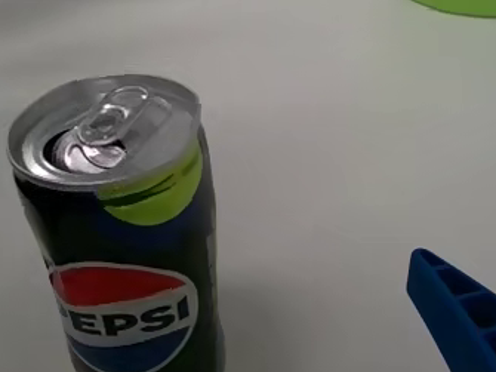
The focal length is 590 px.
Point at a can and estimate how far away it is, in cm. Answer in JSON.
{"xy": [120, 200], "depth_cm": 13.3}
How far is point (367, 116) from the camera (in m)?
0.325
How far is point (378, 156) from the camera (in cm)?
29.4
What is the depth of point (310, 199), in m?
0.271
